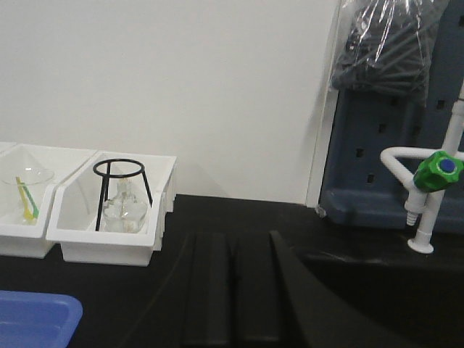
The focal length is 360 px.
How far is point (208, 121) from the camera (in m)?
0.754
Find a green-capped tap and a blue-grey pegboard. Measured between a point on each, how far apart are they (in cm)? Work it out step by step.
Green-capped tap: at (438, 172), depth ≈ 41.6 cm
Blue-grey pegboard: at (361, 195), depth ≈ 75.9 cm
Offset across the image ≈ 6.5 cm
Depth offset = 75.9 − 41.6 = 34.3 cm
Total distance = √(offset across the image² + depth offset²) = √(6.5² + 34.3²) = 34.9 cm
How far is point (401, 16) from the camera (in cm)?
61.5
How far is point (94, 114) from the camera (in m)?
0.753
